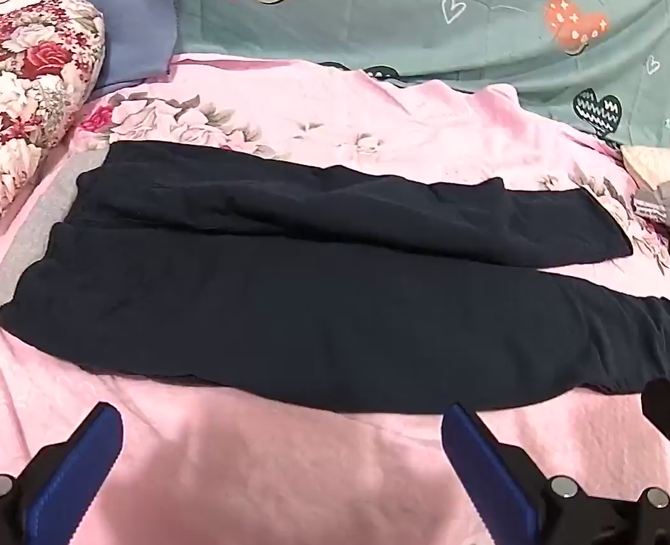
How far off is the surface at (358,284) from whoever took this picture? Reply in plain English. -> Estimated at 11.2 inches.
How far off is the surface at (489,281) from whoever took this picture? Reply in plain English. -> Estimated at 12.5 inches.
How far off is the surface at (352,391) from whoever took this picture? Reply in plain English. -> Estimated at 9.0 inches.
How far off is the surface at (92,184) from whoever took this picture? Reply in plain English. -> Estimated at 10.9 inches.
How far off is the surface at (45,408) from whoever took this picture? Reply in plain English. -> Estimated at 7.0 inches.
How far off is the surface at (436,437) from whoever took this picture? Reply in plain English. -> Estimated at 8.6 inches.
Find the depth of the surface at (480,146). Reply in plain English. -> About 18.8 inches.
